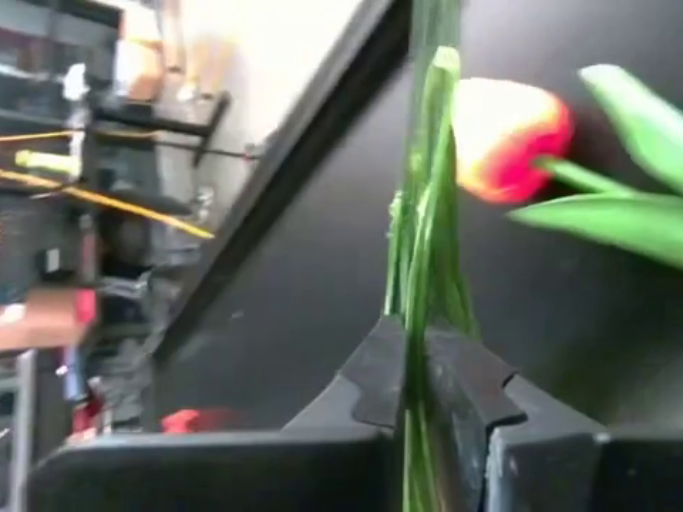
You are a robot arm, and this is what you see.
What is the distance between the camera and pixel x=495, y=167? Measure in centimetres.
roughly 13.6 centimetres
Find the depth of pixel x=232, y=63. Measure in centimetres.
roughly 287.4 centimetres
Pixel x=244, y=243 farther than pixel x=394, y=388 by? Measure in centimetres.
roughly 29.2 centimetres
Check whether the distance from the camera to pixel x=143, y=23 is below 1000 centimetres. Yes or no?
yes
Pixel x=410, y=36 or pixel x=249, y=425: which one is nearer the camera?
pixel x=410, y=36
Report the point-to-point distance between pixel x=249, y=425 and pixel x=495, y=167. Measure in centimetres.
roughly 29.2 centimetres
